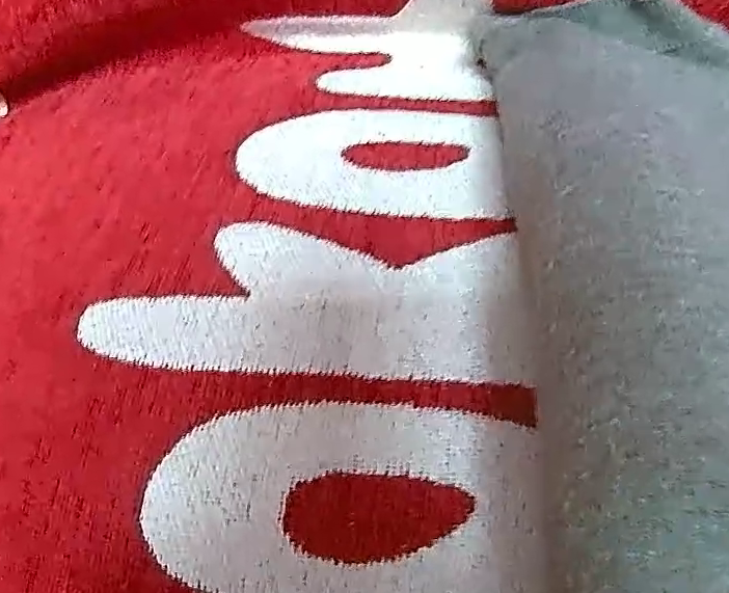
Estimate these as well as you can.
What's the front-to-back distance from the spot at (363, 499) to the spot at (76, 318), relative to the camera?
0.045 metres.
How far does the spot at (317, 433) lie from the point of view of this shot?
0.159 metres.
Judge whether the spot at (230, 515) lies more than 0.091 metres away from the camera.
Yes.
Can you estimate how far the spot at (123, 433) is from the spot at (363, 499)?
0.069 metres.
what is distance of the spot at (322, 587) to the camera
0.133 metres.
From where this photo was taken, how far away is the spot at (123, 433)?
0.163 metres.
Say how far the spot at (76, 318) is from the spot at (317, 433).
0.093 metres.
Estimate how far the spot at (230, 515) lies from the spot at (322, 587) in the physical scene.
0.029 metres.
